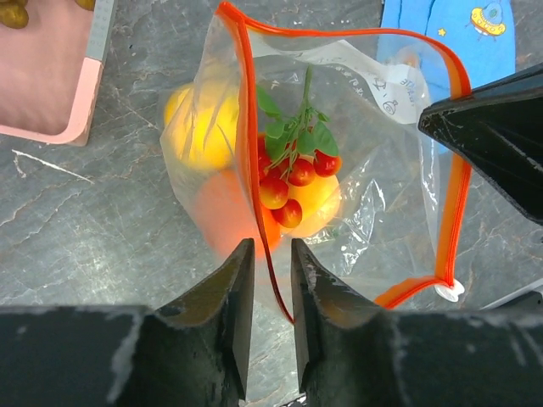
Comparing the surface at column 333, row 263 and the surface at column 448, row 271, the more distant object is the surface at column 333, row 263.
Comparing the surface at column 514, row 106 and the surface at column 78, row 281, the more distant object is the surface at column 78, row 281.
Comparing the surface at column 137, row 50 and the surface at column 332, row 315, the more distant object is the surface at column 137, row 50.
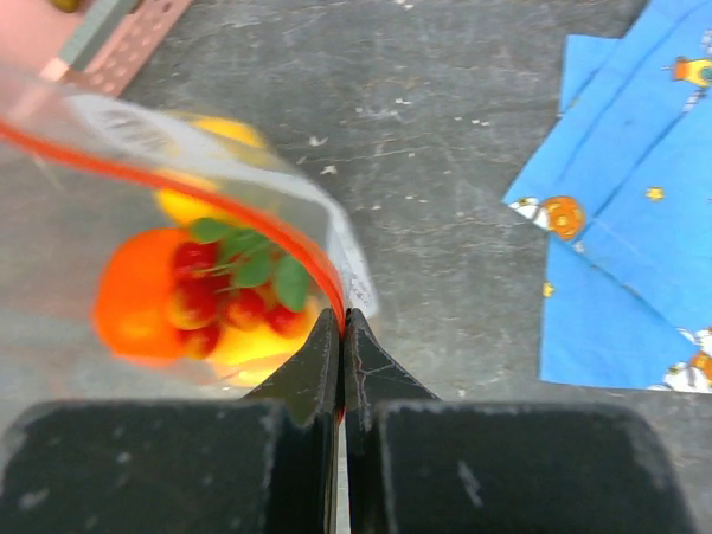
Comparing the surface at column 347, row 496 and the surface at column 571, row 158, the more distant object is the surface at column 571, row 158.
